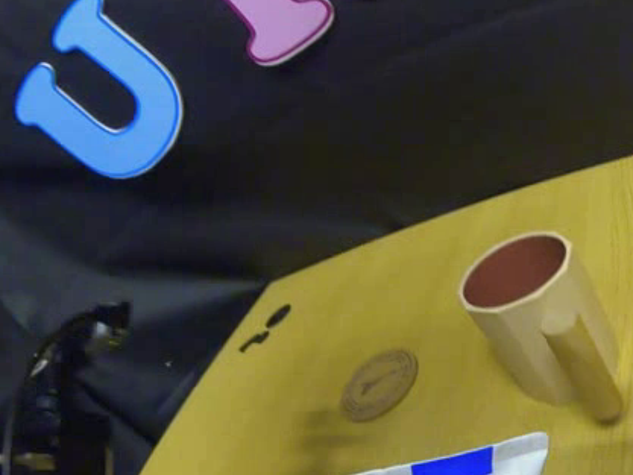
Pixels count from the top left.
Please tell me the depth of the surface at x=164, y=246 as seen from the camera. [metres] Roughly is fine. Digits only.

0.88

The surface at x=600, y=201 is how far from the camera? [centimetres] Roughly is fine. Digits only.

44

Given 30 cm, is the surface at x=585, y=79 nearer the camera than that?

No

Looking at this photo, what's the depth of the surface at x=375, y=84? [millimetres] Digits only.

531

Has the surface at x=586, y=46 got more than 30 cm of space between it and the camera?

Yes

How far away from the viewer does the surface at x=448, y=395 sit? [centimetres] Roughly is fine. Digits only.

36

